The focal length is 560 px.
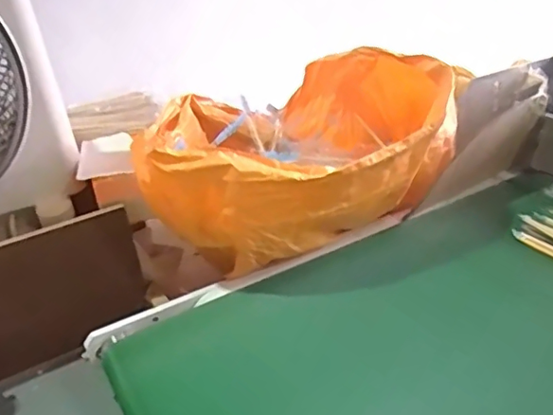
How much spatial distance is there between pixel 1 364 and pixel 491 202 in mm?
692

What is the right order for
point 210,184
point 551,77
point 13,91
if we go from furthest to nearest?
point 551,77
point 13,91
point 210,184

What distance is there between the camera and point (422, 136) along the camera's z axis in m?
0.63

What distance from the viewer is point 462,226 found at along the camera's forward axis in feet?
2.37

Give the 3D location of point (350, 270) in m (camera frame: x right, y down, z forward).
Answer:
(0.091, 0.077, 0.678)

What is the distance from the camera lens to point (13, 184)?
735 mm

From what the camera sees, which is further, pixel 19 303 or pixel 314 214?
pixel 19 303

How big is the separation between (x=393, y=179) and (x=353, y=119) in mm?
279

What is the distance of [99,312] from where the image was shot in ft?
2.48

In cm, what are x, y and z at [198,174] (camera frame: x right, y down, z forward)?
(-8.1, -3.4, 58.7)

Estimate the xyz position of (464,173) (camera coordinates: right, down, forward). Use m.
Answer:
(0.272, -0.049, 0.787)

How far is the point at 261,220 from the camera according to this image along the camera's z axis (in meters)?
0.62

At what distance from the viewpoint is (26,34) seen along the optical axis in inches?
26.14

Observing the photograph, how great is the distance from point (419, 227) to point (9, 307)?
1.732ft

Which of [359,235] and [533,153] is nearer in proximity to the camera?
[359,235]

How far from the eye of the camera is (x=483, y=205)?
0.79 metres

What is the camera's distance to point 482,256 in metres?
0.65

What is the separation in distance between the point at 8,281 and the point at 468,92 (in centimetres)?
66.5

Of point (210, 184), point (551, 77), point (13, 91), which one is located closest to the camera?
point (210, 184)

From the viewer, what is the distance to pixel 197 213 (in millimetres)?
621

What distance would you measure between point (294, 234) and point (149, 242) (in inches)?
10.01

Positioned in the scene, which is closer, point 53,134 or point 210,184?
point 210,184

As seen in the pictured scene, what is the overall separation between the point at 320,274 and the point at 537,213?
32.0 cm
